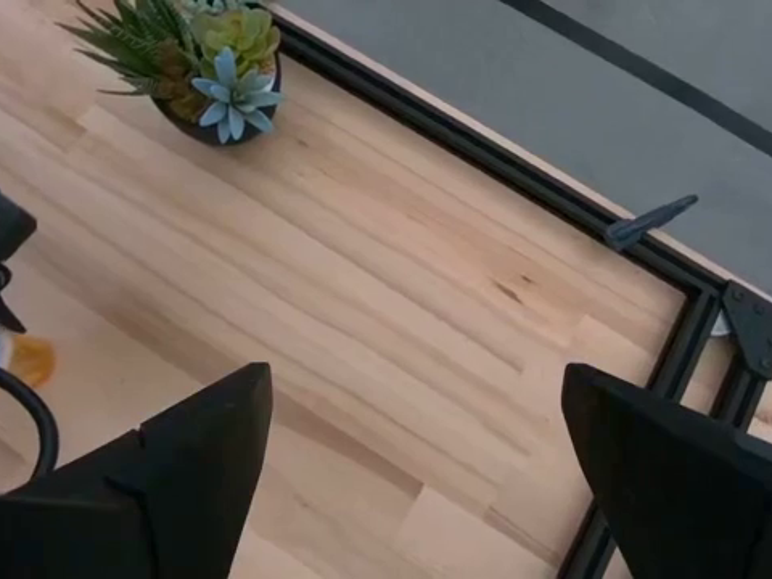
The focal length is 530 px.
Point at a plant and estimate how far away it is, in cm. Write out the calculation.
Pixel: (240, 95)
Edge pixels: (215, 124), (258, 73)
Span in the image = √((258 - 215)² + (124 - 73)²) = 67 px
Physical span ≈ 4.7 cm
Depth = focal length × physical span / span in the image = 530 × 4.7 / 67 = 37.2 cm
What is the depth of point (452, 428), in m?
0.404
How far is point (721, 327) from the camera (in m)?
0.422
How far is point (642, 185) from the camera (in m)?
1.418
